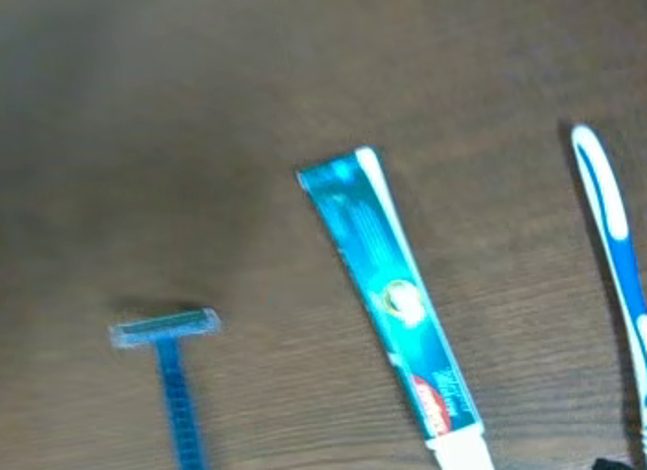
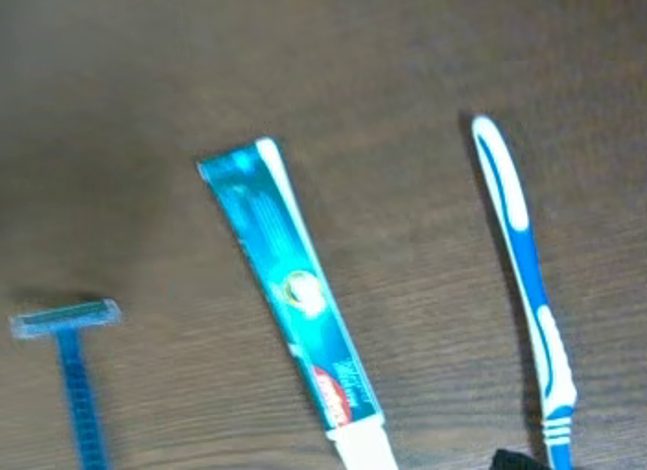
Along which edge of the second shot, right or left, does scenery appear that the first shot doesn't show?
right

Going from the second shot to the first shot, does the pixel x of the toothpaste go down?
no

